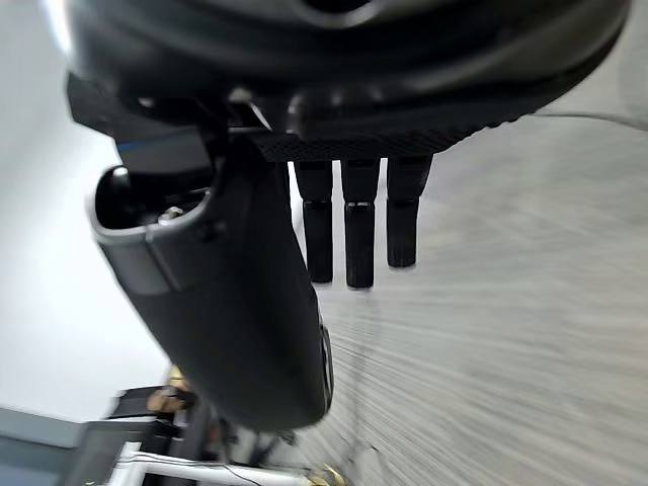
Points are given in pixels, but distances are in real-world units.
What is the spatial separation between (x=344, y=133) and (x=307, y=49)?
18mm

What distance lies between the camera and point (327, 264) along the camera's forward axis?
6.66 inches

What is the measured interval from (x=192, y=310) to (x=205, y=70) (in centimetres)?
4.8

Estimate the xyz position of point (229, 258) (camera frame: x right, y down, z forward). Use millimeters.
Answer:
(-21, 2, 64)

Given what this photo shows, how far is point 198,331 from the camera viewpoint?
72mm

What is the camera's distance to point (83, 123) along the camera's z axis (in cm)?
5.5

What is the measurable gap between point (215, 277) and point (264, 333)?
0.02 metres

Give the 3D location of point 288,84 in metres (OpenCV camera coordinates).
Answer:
(-0.006, -0.024, 0.046)

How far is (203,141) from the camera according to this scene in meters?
0.06

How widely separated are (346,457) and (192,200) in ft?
4.50

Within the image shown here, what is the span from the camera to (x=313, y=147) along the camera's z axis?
0.248 feet

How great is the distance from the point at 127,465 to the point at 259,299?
121.2 cm

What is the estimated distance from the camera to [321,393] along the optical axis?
10.5 cm

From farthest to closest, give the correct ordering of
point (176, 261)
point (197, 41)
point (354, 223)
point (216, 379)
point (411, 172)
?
1. point (354, 223)
2. point (411, 172)
3. point (216, 379)
4. point (176, 261)
5. point (197, 41)

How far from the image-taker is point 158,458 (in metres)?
1.02

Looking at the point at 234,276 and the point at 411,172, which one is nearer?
the point at 234,276

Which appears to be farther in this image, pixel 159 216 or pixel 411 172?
pixel 411 172

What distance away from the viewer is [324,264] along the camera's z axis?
0.17m

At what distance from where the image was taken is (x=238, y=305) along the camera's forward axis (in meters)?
0.07

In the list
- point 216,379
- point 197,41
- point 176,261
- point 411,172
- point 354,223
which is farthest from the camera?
point 354,223

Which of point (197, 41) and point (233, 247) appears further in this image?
point (233, 247)

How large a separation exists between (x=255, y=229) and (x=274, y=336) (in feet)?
0.10

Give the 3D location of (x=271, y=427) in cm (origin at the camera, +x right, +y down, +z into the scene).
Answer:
(-1.8, 5.7, 9.6)
